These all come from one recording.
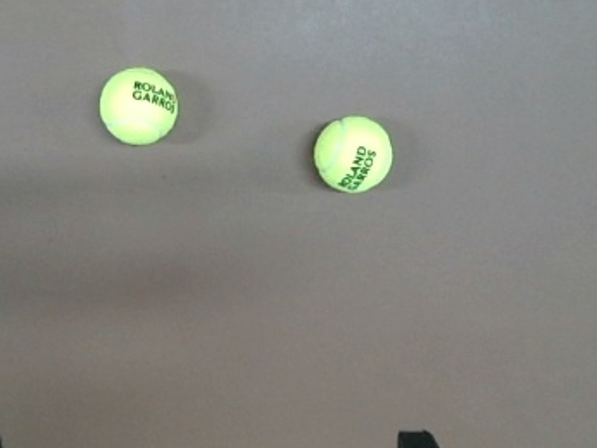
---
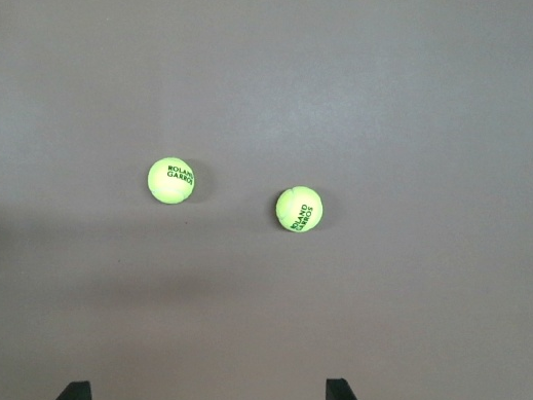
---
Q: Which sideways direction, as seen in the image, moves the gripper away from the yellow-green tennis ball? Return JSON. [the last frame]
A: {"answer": "right"}
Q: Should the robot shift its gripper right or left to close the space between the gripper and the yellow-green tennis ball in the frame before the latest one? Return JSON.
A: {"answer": "left"}
